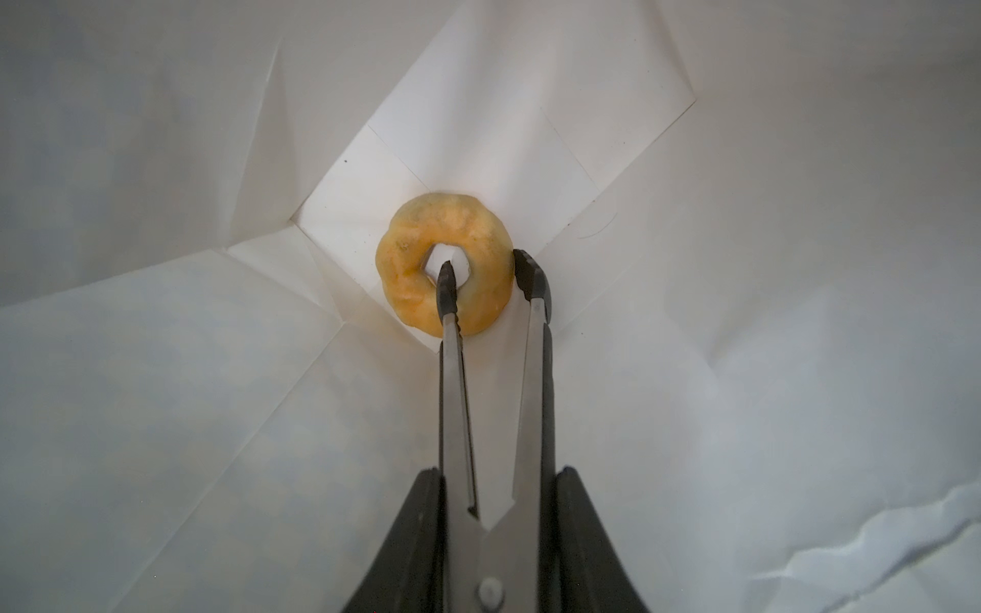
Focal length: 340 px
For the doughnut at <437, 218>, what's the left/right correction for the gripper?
Roughly 31 millimeters left.
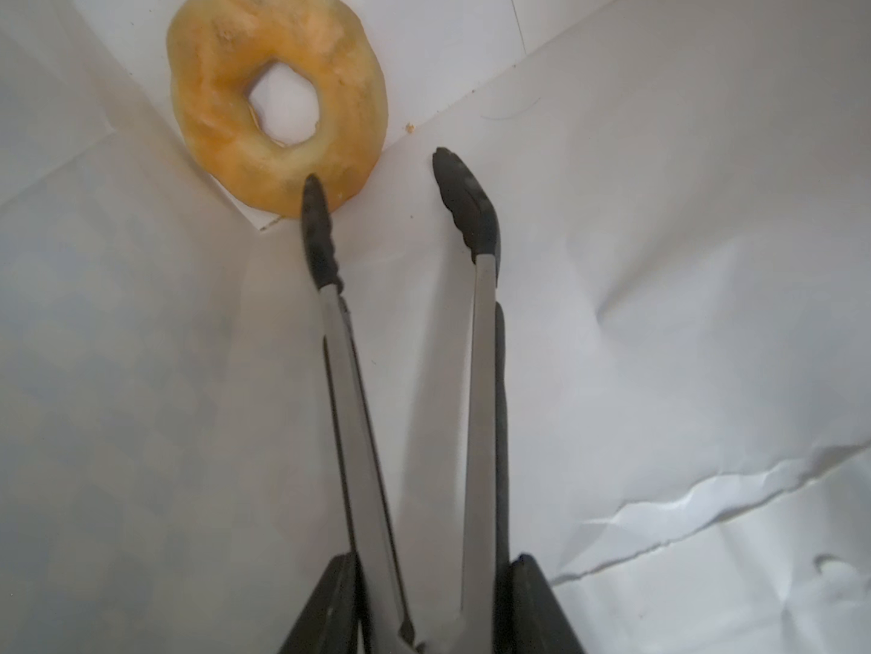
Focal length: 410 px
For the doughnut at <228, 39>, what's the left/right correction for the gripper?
Roughly 84 millimeters left.
